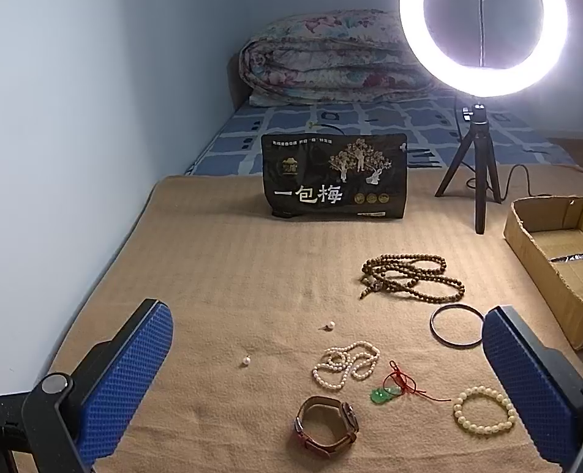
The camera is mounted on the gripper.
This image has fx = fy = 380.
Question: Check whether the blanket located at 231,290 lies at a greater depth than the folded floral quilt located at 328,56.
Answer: No.

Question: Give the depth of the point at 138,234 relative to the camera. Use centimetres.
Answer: 63.1 centimetres.

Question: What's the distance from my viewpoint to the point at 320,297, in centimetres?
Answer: 48.3 centimetres.

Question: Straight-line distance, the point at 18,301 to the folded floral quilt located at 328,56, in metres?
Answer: 1.171 metres.

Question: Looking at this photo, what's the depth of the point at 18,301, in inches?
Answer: 14.6 inches.

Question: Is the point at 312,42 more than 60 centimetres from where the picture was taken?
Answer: Yes.

